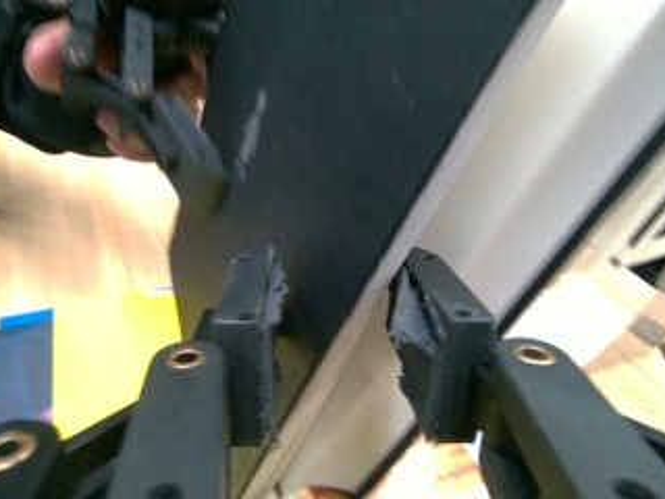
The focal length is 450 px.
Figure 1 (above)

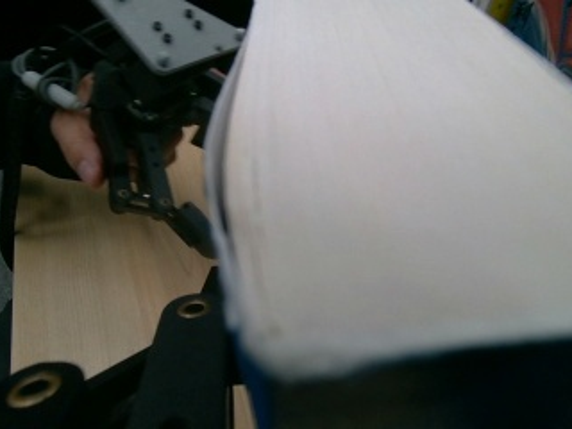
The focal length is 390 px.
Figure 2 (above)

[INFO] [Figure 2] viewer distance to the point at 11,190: 31.3 centimetres.
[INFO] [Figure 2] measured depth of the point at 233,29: 20.9 centimetres.
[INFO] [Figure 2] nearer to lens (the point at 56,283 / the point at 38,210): The point at 56,283.
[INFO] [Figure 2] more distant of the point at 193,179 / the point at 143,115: The point at 193,179.
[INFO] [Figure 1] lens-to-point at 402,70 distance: 8.3 centimetres.
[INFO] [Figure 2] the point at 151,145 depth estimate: 23.3 centimetres.
